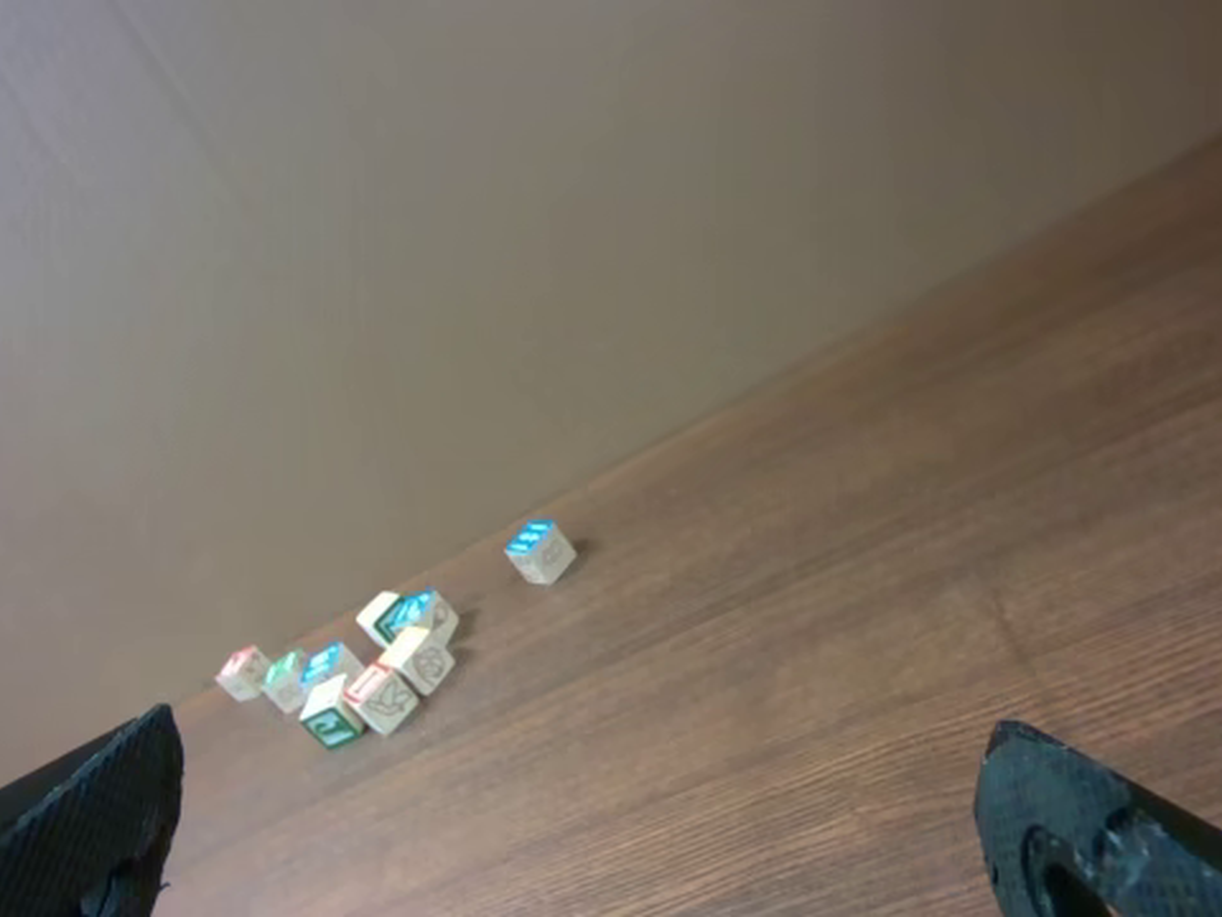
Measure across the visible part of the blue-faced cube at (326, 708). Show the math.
Real size ≈ 4.0 cm
Edges: (317, 685), (340, 744)
Size in the image = sqrt((340 - 317)^2 + (744 - 685)^2) = 63 px
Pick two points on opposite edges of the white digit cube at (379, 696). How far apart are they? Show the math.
Real size ≈ 3.8 cm
Edges: (360, 677), (403, 720)
Size in the image = sqrt((403 - 360)^2 + (720 - 677)^2) = 61 px
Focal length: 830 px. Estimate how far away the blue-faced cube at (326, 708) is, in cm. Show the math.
Depth = focal length * real size / size in the image = 830 * 4.0 / 63 = 52.7 cm
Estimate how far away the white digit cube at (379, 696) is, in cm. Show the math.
Depth = focal length * real size / size in the image = 830 * 3.8 / 61 = 51.7 cm
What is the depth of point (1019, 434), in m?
0.400
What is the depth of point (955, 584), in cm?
34.5
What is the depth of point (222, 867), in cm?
48.9
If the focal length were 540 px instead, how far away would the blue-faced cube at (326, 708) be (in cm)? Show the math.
Depth = focal length * real size / size in the image = 540 * 4.0 / 63 = 34.3 cm
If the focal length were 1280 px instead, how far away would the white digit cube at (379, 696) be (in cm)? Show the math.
Depth = focal length * real size / size in the image = 1280 * 3.8 / 61 = 79.7 cm
